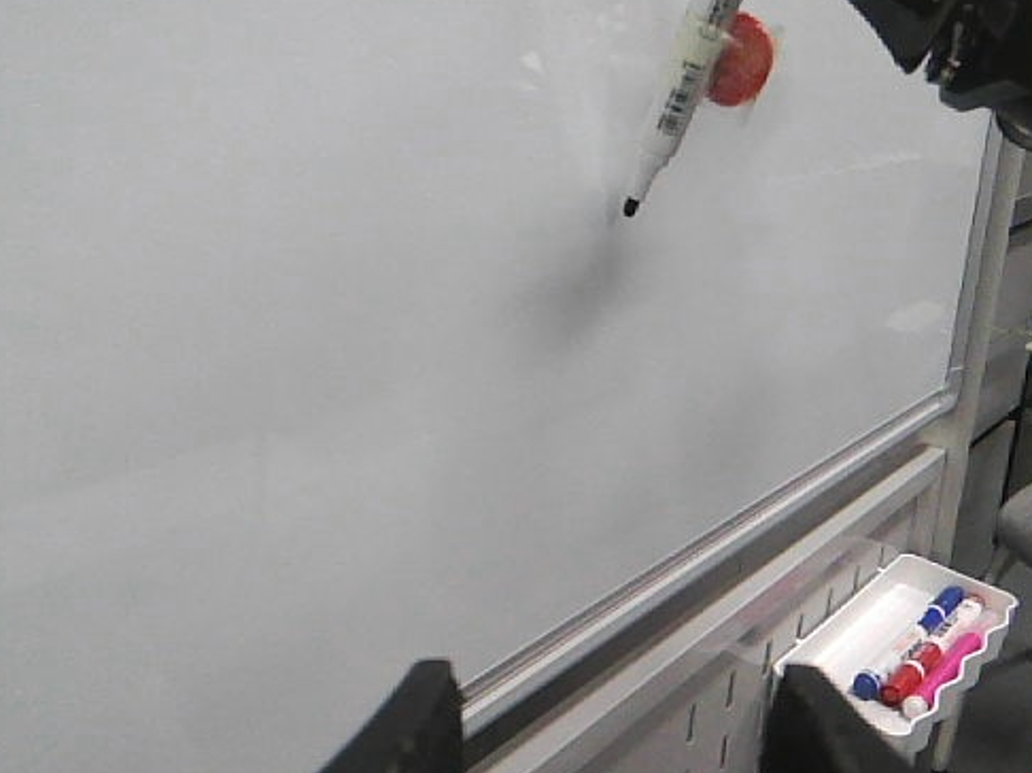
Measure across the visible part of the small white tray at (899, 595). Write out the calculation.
True span ≈ 9.4 cm
Opposite edges: (851, 599), (967, 689)
Span in pixels = √((967 − 851)² + (689 − 599)²) = 147 px
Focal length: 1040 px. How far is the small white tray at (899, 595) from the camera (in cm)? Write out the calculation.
Distance from the camera = focal length × true span ÷ span in pixels = 1040 × 9.4 ÷ 147 = 66.5 cm
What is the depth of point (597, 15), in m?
0.341
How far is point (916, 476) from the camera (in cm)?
71.9
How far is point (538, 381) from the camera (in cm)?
36.6
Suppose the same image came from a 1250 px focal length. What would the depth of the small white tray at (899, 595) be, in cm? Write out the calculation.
Distance from the camera = focal length × true span ÷ span in pixels = 1250 × 9.4 ÷ 147 = 79.9 cm
